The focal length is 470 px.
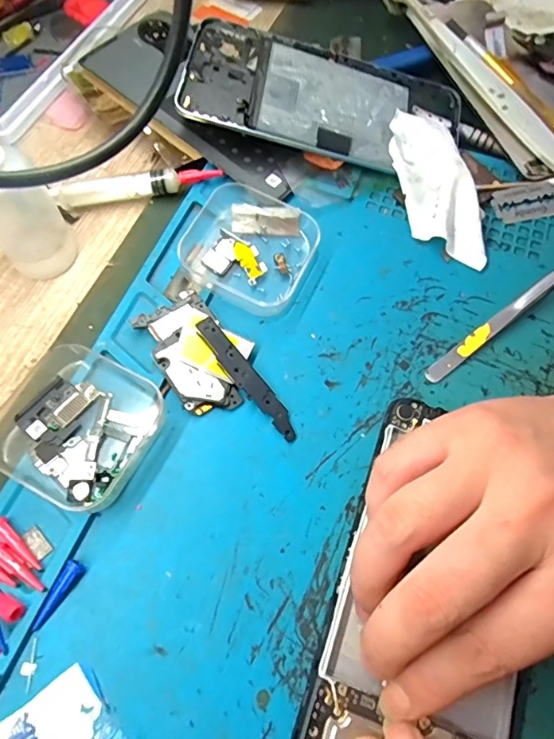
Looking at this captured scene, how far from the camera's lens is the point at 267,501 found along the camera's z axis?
0.210 m

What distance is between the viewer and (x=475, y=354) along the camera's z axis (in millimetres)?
241

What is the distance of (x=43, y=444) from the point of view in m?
0.210

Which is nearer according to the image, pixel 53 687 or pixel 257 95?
pixel 53 687

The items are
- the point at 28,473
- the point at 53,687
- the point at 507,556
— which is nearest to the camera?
the point at 507,556

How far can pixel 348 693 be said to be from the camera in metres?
0.177

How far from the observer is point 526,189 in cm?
28.1

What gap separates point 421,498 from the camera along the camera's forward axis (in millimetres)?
158

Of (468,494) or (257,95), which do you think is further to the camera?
(257,95)

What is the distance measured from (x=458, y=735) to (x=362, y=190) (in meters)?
0.266

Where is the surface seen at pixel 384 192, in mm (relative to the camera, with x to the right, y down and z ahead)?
(64, -106, 284)

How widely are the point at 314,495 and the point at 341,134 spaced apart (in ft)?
0.683

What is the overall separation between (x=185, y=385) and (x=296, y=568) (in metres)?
0.095

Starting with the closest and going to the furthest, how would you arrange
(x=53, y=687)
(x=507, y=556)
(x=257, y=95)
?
1. (x=507, y=556)
2. (x=53, y=687)
3. (x=257, y=95)

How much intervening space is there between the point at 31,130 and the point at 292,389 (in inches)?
9.60

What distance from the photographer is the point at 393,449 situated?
0.184 m

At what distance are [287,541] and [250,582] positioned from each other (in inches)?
0.88

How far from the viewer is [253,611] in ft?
0.630

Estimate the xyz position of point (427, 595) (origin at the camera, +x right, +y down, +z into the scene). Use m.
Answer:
(0.046, 0.069, 0.146)

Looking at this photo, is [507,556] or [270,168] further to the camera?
[270,168]

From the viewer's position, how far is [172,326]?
23.5cm

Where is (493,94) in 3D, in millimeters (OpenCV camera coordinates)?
(135, -171, 295)

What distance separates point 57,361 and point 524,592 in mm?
209
